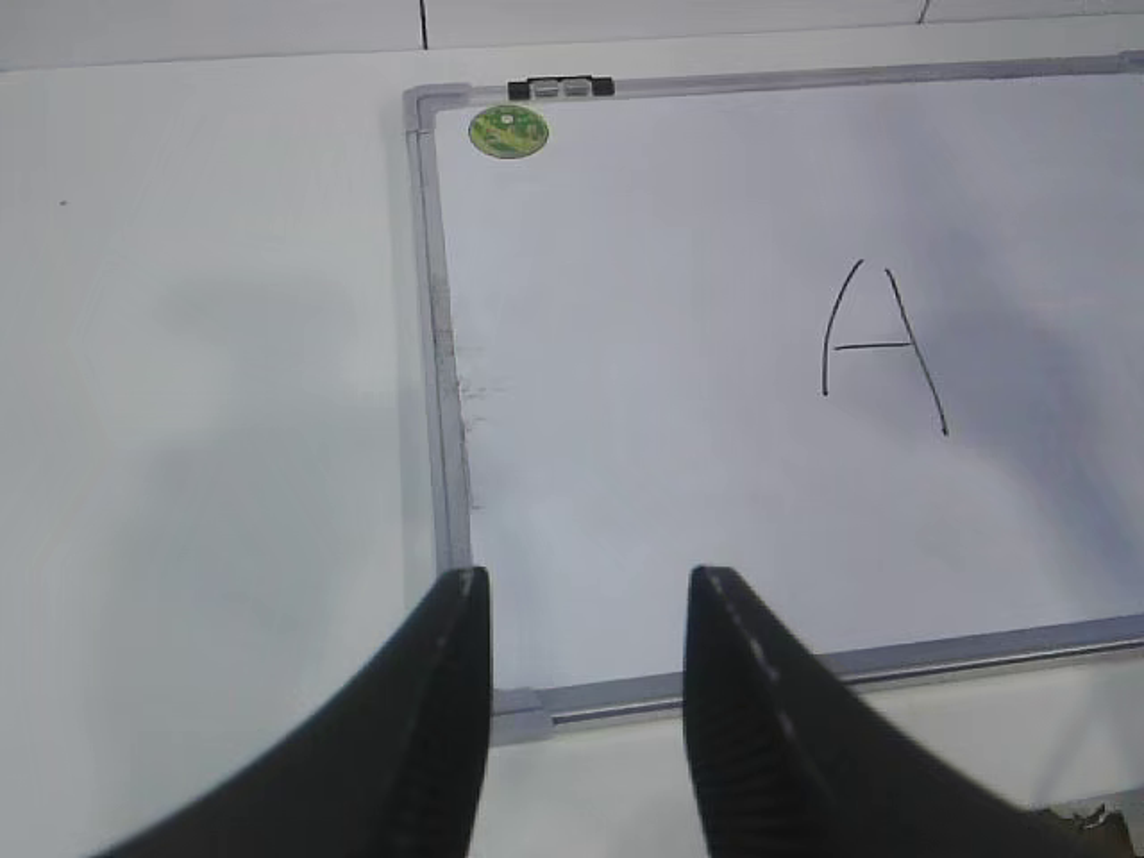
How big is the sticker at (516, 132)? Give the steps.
Actual size ≈ 5.0 cm
Edges: (469, 132), (547, 132)
Size in pixels = 547 - 469 = 78 px
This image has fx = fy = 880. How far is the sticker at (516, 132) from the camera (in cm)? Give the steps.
Distance from the camera = focal length · actual size / size in pixels = 880 · 5.0 / 78 = 56.4 cm
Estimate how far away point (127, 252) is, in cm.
50.3
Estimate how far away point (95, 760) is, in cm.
36.3
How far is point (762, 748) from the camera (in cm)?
8.0
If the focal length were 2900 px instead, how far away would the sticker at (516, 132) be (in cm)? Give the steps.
Distance from the camera = focal length · actual size / size in pixels = 2900 · 5.0 / 78 = 185.9 cm
